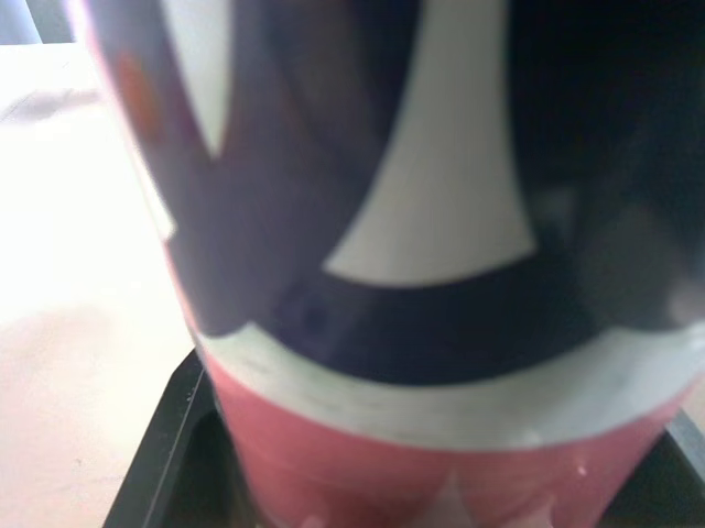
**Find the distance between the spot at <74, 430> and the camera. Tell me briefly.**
Seen from the camera, the spot at <74, 430> lies at a depth of 118 mm.

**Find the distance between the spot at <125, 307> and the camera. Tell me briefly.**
Seen from the camera, the spot at <125, 307> lies at a depth of 158 mm.

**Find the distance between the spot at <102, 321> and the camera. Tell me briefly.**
Seen from the camera, the spot at <102, 321> lies at a depth of 152 mm.

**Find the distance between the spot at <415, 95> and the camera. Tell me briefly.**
Seen from the camera, the spot at <415, 95> lies at a depth of 55 mm.

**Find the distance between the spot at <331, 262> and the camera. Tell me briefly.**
Seen from the camera, the spot at <331, 262> lies at a depth of 64 mm.

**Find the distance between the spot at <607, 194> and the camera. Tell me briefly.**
Seen from the camera, the spot at <607, 194> lies at a depth of 62 mm.

